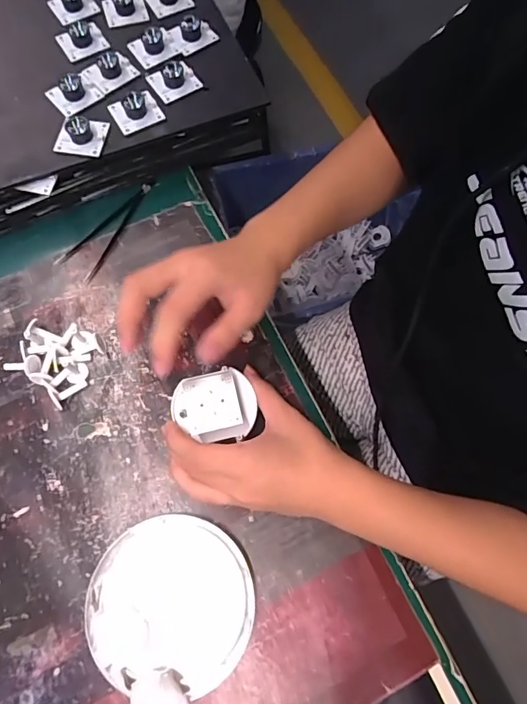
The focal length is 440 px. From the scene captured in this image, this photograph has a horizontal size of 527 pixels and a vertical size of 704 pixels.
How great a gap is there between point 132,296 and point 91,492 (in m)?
0.18

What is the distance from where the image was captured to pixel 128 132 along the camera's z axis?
16.92 inches

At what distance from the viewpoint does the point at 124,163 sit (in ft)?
1.46

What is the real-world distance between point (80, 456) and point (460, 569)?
327mm

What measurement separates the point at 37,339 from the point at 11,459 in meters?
0.11

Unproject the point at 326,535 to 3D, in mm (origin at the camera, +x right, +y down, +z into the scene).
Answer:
(54, 158, 381)

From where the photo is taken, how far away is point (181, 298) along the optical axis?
0.33 m

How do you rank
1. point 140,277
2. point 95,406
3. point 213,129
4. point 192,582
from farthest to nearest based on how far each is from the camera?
1. point 213,129
2. point 95,406
3. point 192,582
4. point 140,277

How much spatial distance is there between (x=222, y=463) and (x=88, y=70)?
16.38 inches

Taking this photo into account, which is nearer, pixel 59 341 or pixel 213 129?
pixel 59 341

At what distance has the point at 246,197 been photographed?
1111 mm

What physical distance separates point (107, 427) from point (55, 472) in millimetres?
56

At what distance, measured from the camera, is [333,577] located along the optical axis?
1.209ft

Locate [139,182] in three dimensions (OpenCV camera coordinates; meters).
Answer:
(-0.133, -0.182, 0.476)

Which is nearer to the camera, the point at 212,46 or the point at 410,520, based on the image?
the point at 410,520

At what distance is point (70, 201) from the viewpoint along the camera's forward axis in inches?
17.96

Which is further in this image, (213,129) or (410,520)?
(213,129)

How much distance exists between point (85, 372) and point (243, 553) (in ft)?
0.71

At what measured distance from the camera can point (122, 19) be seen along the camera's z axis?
0.48 meters

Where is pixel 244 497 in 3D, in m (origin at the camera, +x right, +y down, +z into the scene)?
(-0.014, 0.111, 0.337)

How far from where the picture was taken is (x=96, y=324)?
0.43 m

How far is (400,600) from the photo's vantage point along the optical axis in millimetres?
368

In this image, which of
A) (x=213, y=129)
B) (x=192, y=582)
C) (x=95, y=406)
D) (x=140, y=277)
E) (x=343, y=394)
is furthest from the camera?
(x=343, y=394)
